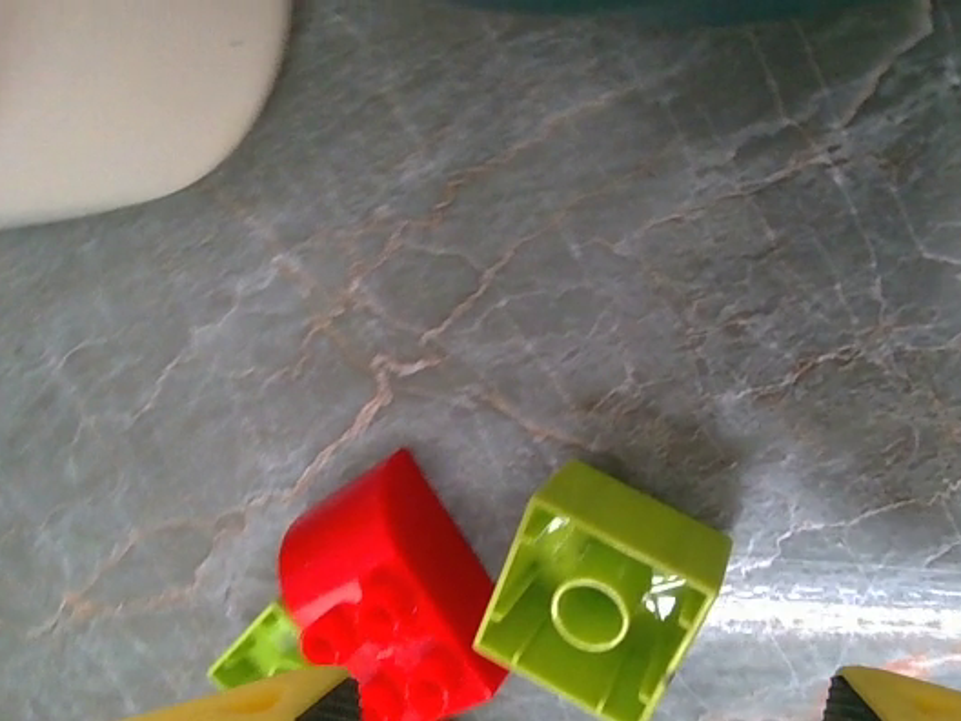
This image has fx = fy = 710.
- With the origin at the upturned lime square brick near (603, 596) and x increasing to the right in the image, is the red brick near (386, 587)'s x coordinate negative or positive?
A) positive
B) negative
- B) negative
- If the image were rotated 180 degrees in its own plane, which side of the red brick near (386, 587) would the upturned lime square brick near (603, 596) be on, right or left?
A) left
B) right
- A) left
